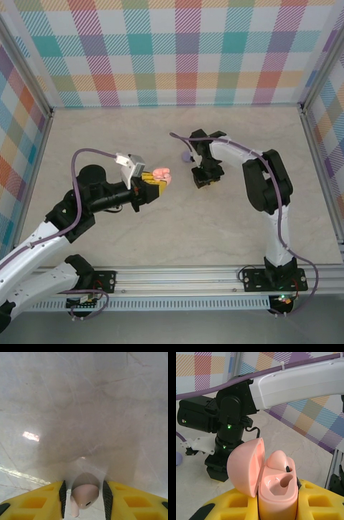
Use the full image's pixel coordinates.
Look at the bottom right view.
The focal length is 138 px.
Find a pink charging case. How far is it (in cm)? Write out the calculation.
Position in the image: (277, 492)
Endpoints: (240, 445), (296, 513)
Size in the image = sqrt((296 - 240)^2 + (513 - 445)^2) = 88 px
True size ≈ 4.4 cm
Distance from the camera = focal length * true size / size in the image = 138 * 4.4 / 88 = 6.9 cm
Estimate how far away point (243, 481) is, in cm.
6.3
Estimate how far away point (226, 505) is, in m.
0.061
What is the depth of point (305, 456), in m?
0.612
